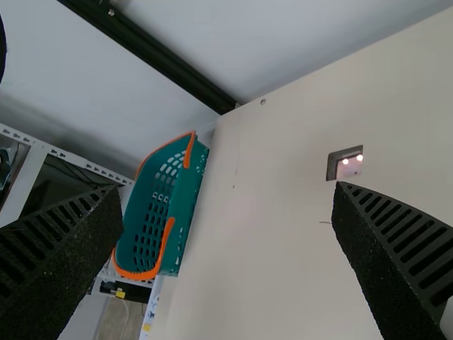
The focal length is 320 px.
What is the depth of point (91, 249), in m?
0.096
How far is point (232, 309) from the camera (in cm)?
56.1
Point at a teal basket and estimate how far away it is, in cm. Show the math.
Position in the image: (149, 248)
Edges: (141, 280), (176, 138)
Size in the image = √((176 - 141)² + (280 - 138)²) = 146 px
Physical size ≈ 38.6 cm
Depth = focal length · physical size / size in the image = 320 · 38.6 / 146 = 84.6 cm
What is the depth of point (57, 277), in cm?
7.9
